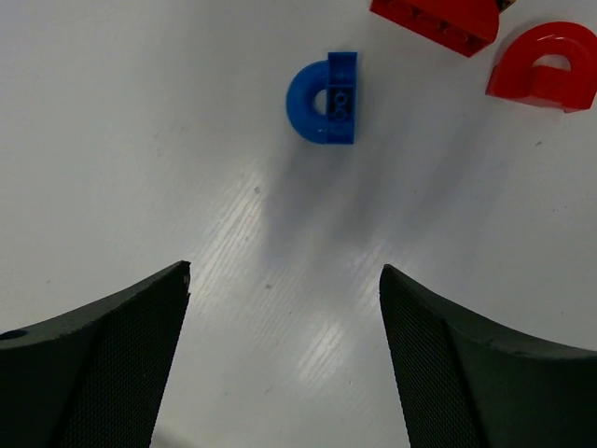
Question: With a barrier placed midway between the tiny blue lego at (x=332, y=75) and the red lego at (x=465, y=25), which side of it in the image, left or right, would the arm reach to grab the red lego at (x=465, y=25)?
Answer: right

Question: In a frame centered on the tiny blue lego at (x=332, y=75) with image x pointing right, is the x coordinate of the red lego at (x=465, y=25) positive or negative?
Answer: positive

